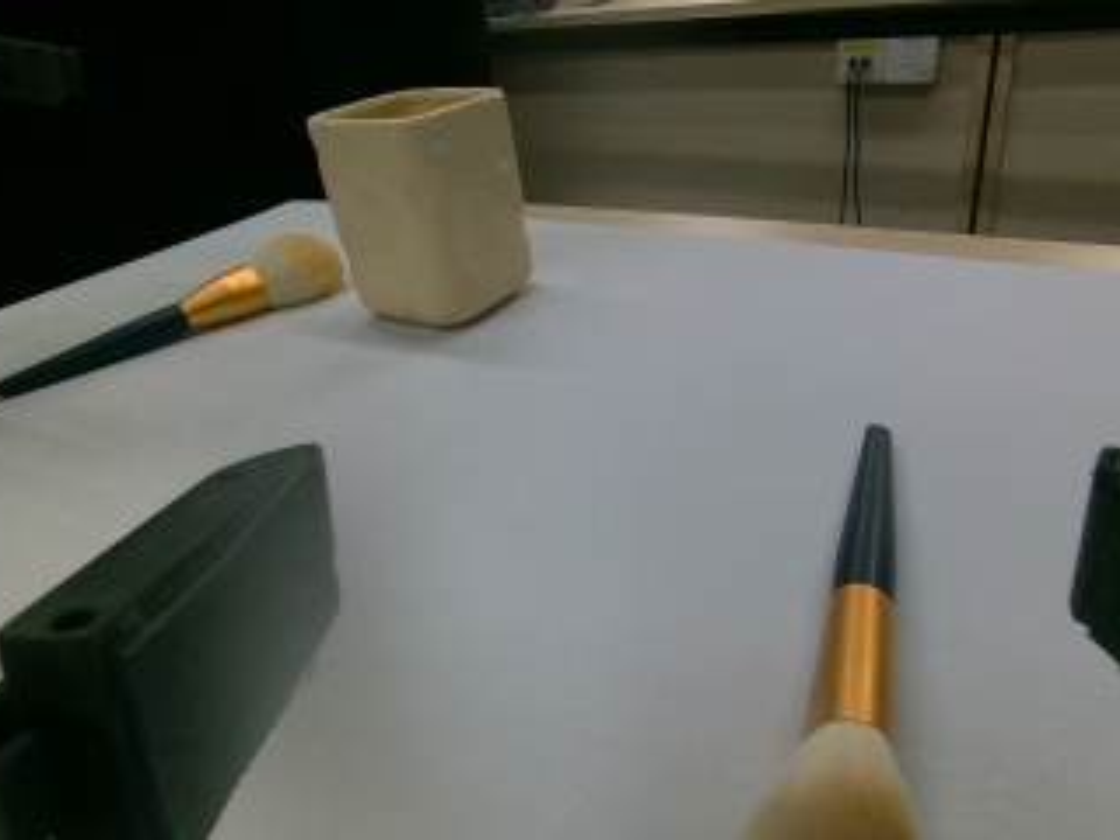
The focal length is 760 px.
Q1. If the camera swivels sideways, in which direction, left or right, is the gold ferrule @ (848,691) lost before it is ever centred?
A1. Left.

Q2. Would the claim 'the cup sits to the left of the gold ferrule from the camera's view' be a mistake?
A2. No.

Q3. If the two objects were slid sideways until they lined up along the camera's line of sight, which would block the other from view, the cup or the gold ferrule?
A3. The gold ferrule.

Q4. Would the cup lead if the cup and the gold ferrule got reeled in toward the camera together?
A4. No.

